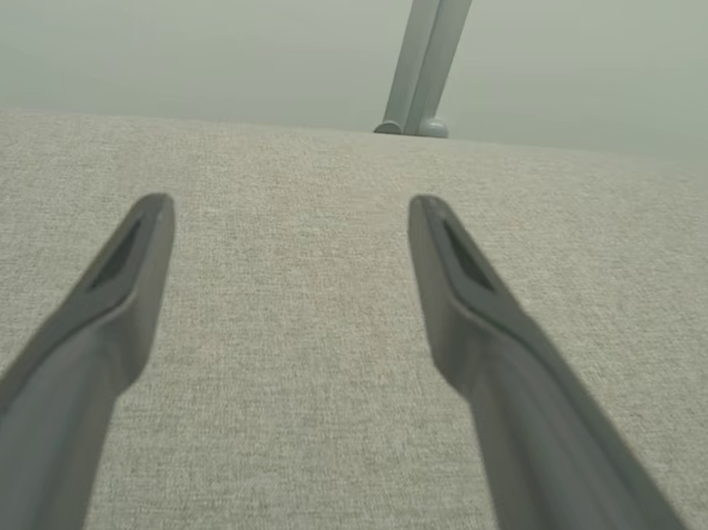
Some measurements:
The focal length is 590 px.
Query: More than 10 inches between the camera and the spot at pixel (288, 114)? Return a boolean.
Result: true
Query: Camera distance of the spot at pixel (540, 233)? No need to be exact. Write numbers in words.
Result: fourteen inches
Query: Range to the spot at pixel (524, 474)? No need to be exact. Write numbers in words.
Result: three inches
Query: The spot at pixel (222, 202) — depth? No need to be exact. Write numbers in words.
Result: twelve inches
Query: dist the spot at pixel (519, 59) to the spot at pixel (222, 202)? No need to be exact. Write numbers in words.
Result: twenty inches
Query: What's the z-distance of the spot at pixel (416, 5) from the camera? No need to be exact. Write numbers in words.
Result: twenty-four inches
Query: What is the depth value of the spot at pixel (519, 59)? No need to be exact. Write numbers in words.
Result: twenty-seven inches
